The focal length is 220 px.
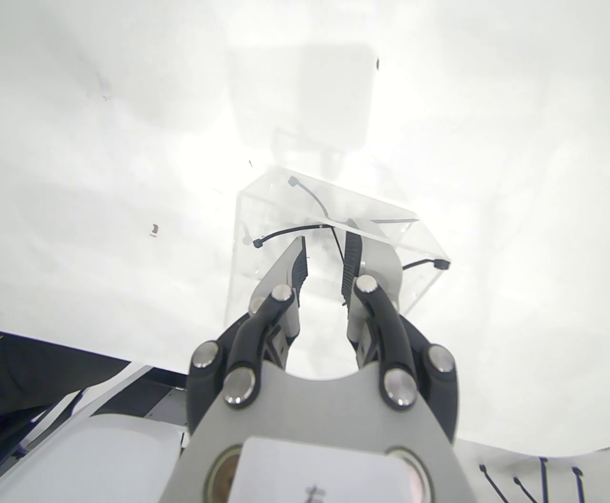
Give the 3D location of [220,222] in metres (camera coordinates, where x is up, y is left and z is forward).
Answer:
(0.008, 0.068, 0.141)

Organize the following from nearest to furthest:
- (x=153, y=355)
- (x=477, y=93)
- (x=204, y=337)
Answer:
(x=477, y=93) < (x=204, y=337) < (x=153, y=355)

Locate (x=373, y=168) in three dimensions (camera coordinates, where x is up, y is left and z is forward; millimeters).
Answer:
(36, -27, 115)

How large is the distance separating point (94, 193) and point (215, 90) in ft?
0.361

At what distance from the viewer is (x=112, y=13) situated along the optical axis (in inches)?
3.58

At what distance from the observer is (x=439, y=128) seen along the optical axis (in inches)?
4.08

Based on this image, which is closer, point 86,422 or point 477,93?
point 477,93

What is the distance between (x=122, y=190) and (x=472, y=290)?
0.245 m

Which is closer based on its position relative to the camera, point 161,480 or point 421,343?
point 421,343

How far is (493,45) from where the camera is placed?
0.286 ft

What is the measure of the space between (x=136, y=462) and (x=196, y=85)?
1.341 ft

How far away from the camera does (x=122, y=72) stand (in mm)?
102

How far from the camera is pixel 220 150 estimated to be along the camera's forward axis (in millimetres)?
117

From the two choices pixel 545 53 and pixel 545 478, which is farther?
pixel 545 478

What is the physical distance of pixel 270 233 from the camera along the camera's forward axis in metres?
0.142

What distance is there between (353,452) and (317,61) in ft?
0.442

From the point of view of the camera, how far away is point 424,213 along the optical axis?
4.97 inches

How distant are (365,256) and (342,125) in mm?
66

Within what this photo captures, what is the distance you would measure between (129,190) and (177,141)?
51 mm

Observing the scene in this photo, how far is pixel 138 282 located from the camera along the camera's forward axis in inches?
7.00

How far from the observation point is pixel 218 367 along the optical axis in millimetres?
66

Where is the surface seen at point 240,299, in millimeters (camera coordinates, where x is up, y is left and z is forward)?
(-54, 69, 178)

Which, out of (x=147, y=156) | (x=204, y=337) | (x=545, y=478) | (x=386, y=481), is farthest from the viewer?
(x=545, y=478)
